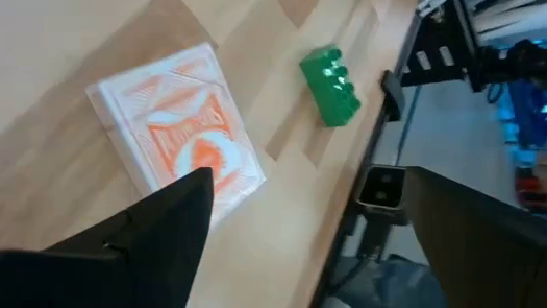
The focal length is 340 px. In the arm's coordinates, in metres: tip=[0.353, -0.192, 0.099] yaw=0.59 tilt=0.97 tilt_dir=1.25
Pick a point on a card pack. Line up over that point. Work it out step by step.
Card pack: at (182, 137)
Where the gripper would land: (151, 183)
Error right in the image ≈ 0.005 m
Error up in the image ≈ 0.023 m
Image right, in the arm's axes = (cos(yaw), sin(yaw)) = (cos(0.59), sin(0.59)) = (0.831, 0.556)
Image up, in the arm's axes = (-sin(yaw), cos(yaw)) = (-0.556, 0.831)
Move = error right * image right + error up * image up = 0.005 * (0.831, 0.556) + 0.023 * (-0.556, 0.831) = (-0.009, 0.022) m
Target = tip + move = (0.353, -0.192) + (-0.009, 0.022) = (0.344, -0.170) m
Length of the move = sqrt((-0.009)^2 + 0.022^2) = 0.024 m
Already lined up (within 0.02 m)? 0.024 >= 0.02, so no
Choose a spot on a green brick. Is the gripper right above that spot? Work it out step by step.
Green brick: at (328, 89)
Where the gripper would land: (151, 183)
Error right in the image ≈ 0.137 m
Error up in the image ≈ 0.078 m
Image right, in the arm's axes = (cos(yaw), sin(yaw)) = (cos(0.59), sin(0.59)) = (0.831, 0.556)
Image up, in the arm's axes = (-sin(yaw), cos(yaw)) = (-0.556, 0.831)
Move = error right * image right + error up * image up = 0.137 * (0.831, 0.556) + 0.078 * (-0.556, 0.831) = (0.070, 0.141) m
Target = tip + move = (0.353, -0.192) + (0.070, 0.141) = (0.423, -0.051) m
Length of the move = sqrt(0.070^2 + 0.141^2) = 0.157 m
Lined up (within 0.02 m)? 0.157 >= 0.02, so no
